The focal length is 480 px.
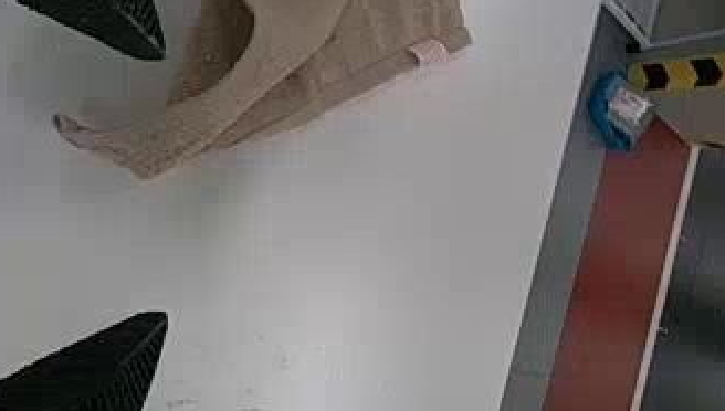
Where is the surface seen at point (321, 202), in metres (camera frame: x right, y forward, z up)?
(-0.029, 0.334, 0.003)

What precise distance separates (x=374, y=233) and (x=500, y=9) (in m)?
0.230

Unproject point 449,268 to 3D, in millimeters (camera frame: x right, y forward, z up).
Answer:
(75, 416, -54)

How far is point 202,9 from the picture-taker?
26.9 cm

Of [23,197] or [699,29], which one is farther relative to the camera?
[699,29]

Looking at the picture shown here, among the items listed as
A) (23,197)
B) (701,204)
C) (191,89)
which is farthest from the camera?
(701,204)

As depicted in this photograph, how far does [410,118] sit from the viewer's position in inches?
14.62

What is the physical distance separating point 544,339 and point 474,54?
6.046ft

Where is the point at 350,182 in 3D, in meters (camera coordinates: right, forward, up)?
(-0.009, 0.346, 0.017)

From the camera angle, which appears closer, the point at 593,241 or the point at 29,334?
the point at 29,334

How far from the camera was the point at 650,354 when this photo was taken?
260.3 centimetres

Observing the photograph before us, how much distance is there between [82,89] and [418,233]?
25.4 cm

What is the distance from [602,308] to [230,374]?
2302 millimetres

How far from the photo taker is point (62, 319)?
9.87 inches

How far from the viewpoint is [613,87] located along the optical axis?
193.7 centimetres

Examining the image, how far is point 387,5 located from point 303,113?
10.6 cm

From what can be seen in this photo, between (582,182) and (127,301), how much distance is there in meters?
2.063

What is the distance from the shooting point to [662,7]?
2086 millimetres

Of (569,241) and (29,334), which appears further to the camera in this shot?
(569,241)

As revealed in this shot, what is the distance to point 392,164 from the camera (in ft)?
1.200

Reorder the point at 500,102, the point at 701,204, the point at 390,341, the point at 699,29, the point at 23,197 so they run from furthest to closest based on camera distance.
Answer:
the point at 701,204
the point at 699,29
the point at 500,102
the point at 390,341
the point at 23,197

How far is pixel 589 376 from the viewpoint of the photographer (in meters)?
2.246

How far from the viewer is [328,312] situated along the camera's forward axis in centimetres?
34.8
